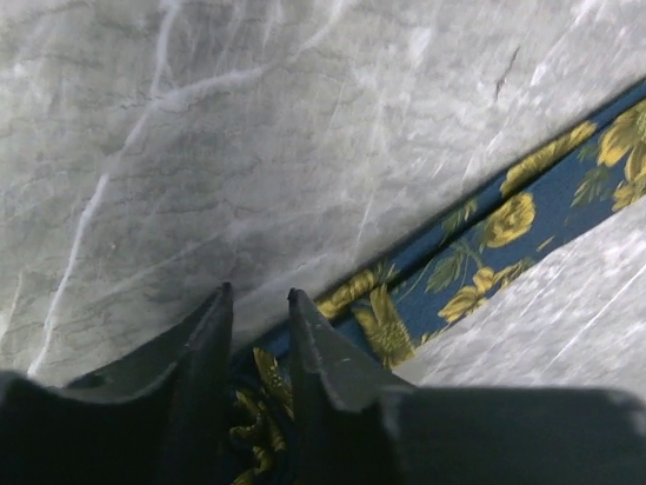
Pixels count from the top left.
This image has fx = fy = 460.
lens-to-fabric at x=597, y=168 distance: 7in
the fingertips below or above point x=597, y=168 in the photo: below
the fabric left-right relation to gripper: right
